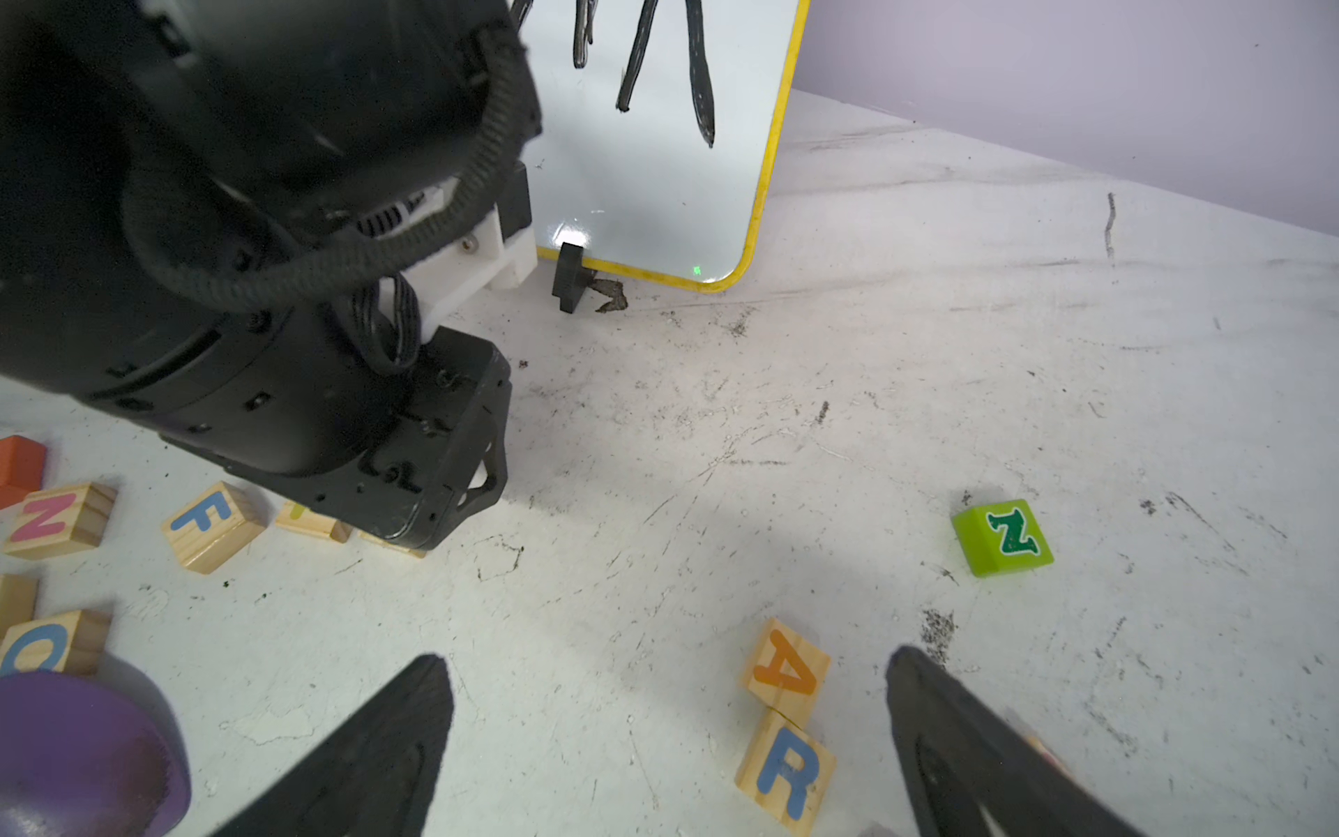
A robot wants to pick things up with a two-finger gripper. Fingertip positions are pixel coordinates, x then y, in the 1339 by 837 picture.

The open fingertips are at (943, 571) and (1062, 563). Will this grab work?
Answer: Yes

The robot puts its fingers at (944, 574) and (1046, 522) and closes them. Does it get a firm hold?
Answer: Yes

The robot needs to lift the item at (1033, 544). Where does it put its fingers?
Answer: [[972, 492], [1018, 597]]

